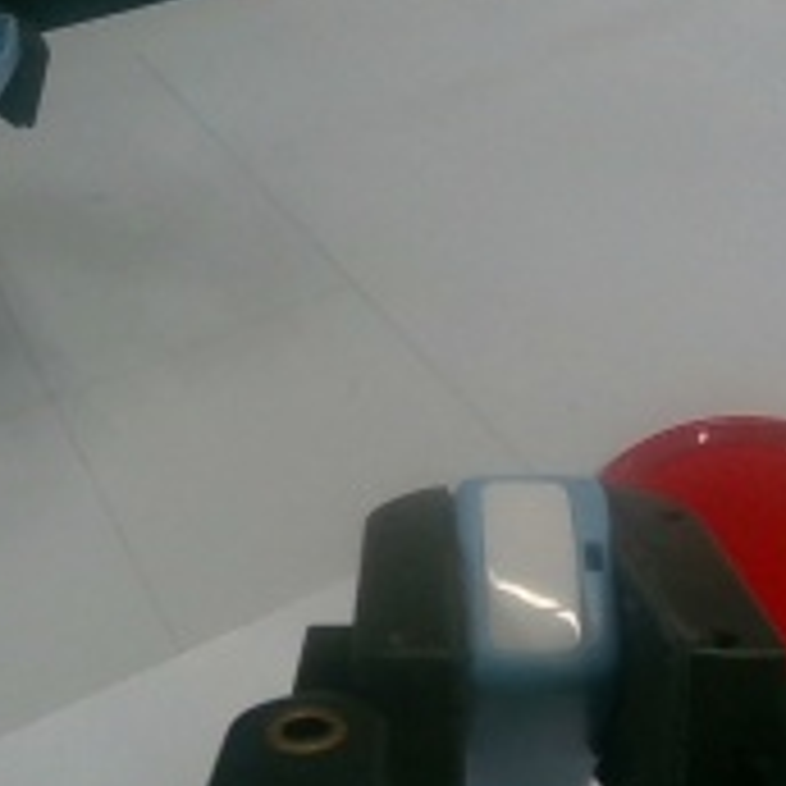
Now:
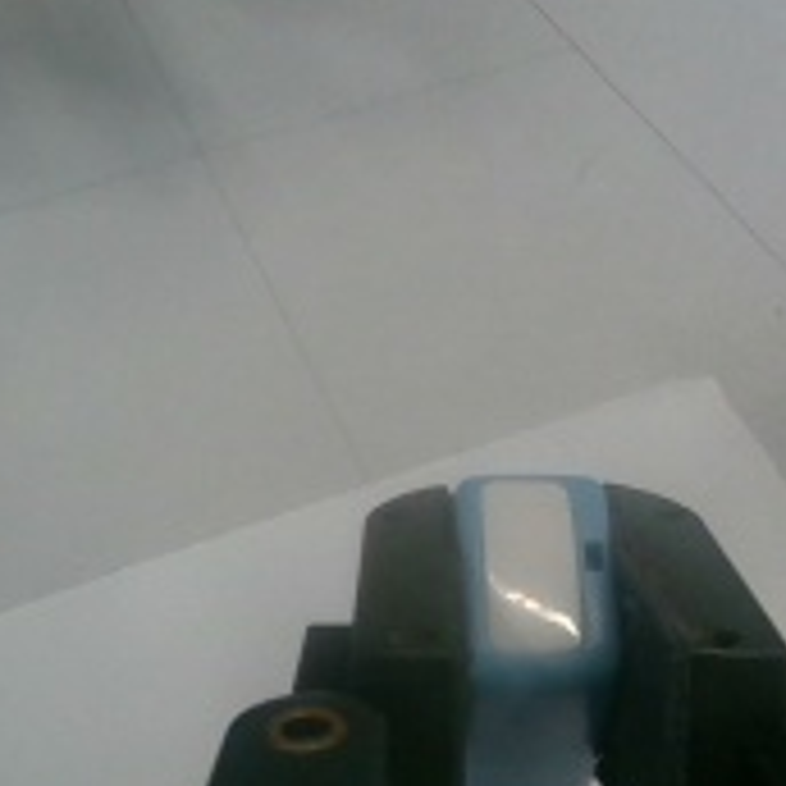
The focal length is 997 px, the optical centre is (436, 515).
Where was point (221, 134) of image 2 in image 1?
[69, 381]
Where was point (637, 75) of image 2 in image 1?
[399, 300]
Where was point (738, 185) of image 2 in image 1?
[474, 382]
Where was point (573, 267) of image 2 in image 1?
[345, 462]
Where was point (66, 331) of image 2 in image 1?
out of view
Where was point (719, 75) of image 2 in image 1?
[464, 294]
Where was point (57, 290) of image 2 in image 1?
out of view
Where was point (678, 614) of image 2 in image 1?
on the gripper
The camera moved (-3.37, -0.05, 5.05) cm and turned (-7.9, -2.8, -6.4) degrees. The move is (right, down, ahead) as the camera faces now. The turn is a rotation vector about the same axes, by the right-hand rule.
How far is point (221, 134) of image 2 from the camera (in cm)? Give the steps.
Same point in image 1: (69, 381)
Lens distortion: small
Without the rotation = (69, 381) rotated by (7.9, 2.8, 6.4) degrees = (138, 203)
Disparity in x = 138 − 221 = -83 px
Pixels from centre = 138 − 436 = -298 px
Depth = (focal length × move right − pixels from centre × move ahead) / disparity = (997 × (-3.37) − (-298) × 5.05) / (-83) = (-3359.89 − (-1504.9)) / (-83) = -1854.99 / (-83) = 22.3 cm
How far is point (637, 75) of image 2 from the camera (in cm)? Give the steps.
Same point in image 1: (399, 300)
Lens distortion: small
Without the rotation = (399, 300) rotated by (7.9, 2.8, 6.4) degrees = (480, 151)
Disparity in x = 480 − 637 = -157 px
Pixels from centre = 480 − 436 = 44 px
Depth = (focal length × move right − pixels from centre × move ahead) / disparity = (997 × (-3.37) − 44 × 5.05) / (-157) = (-3359.89 − 222.2) / (-157) = -3582.09 / (-157) = 22.8 cm
